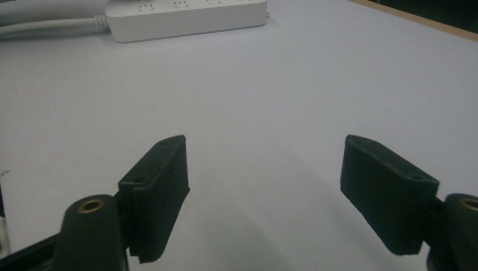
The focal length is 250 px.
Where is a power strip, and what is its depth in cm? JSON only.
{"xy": [143, 19], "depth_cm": 28.7}
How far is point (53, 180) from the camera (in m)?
0.16
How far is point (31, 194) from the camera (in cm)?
15.4
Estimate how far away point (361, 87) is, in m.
0.24
